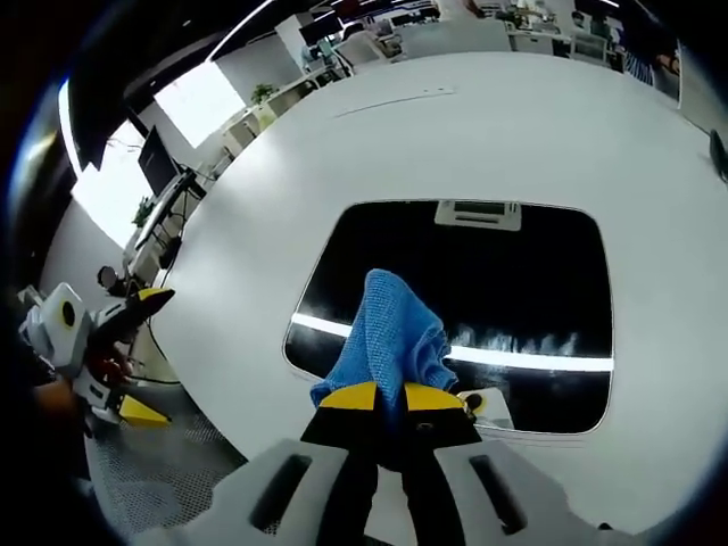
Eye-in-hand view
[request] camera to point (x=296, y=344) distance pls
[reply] 17.8 cm
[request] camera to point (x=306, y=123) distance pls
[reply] 53.1 cm
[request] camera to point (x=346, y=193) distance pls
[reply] 26.4 cm
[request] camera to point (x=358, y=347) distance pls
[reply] 11.7 cm
